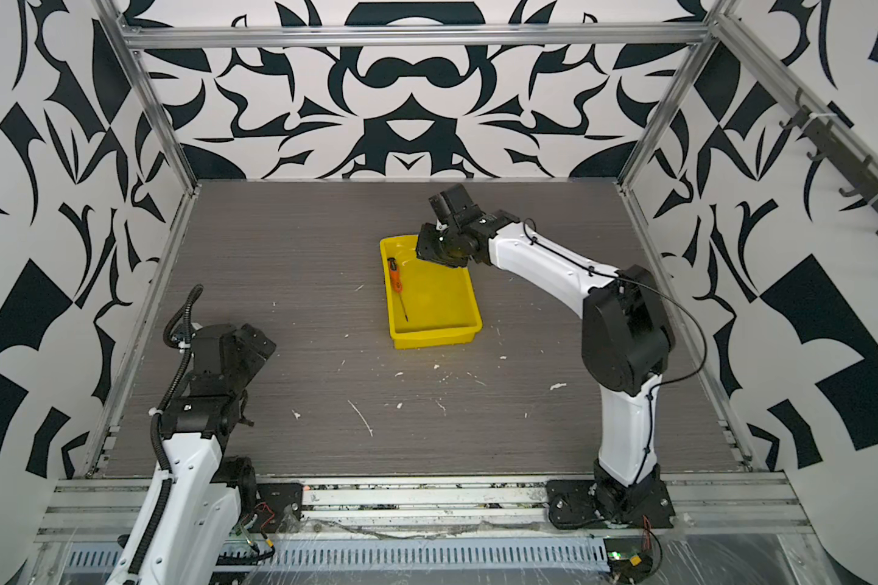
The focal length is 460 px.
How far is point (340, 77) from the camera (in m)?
1.049
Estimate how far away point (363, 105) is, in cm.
110.9
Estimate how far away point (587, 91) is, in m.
1.078
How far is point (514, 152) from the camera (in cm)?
121.6
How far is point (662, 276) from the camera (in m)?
1.103
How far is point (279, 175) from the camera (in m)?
1.268
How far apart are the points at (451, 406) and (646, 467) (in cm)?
33.4
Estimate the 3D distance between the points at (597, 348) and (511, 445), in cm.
37.9
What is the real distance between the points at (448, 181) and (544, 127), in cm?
28.5
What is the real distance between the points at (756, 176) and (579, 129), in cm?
40.6
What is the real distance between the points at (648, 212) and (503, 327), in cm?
55.3
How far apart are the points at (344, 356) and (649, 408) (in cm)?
55.2
